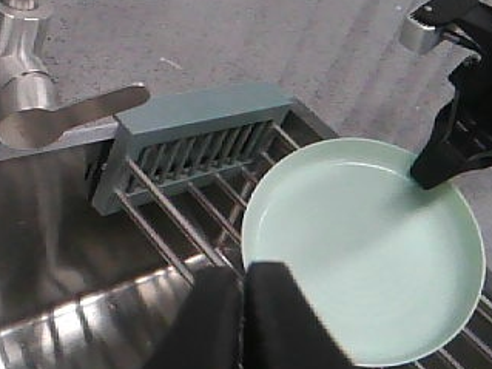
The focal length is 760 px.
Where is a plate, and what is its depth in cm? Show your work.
Position in the image: (384, 253)
Edges: (279, 160), (462, 328)
Size in the image = √((462 − 279)² + (328 − 160)²) = 248 px
Actual size ≈ 17.7 cm
Depth = focal length × actual size ÷ size in the image = 760 × 17.7 ÷ 248 = 54.2 cm
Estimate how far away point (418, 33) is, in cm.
52.7
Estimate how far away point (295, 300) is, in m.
0.104
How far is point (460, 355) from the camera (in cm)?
59.6
